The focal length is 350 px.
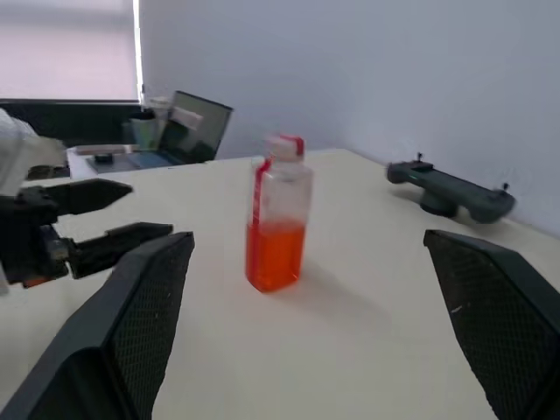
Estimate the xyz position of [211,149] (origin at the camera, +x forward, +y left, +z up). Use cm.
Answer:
(100.3, 18.7, 18.2)

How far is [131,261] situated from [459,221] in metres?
0.591

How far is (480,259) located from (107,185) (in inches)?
11.00

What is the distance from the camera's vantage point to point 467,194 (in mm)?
526

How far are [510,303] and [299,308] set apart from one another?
28.9 centimetres

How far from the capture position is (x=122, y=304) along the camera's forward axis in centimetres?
6.4

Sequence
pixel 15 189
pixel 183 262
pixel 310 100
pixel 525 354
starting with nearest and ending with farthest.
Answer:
pixel 525 354 → pixel 183 262 → pixel 15 189 → pixel 310 100

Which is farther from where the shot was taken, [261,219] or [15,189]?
[261,219]

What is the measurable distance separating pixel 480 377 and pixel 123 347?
0.076 meters

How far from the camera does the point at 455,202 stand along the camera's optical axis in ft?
1.781

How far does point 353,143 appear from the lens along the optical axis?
865 mm

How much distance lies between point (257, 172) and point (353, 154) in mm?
590

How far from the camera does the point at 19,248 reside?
214mm

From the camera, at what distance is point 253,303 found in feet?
1.138

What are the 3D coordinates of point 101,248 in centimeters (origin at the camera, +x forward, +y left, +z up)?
(24.2, 12.3, -2.6)

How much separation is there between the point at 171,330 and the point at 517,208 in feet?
2.171

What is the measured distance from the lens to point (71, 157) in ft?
3.606

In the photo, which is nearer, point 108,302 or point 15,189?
point 108,302

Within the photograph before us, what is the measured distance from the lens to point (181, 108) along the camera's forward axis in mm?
1142

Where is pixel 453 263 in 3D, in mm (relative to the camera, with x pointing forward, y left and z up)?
(88, -46, -13)

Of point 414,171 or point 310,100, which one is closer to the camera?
point 414,171

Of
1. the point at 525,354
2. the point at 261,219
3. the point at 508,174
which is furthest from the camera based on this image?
the point at 508,174

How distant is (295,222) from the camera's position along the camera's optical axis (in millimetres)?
340
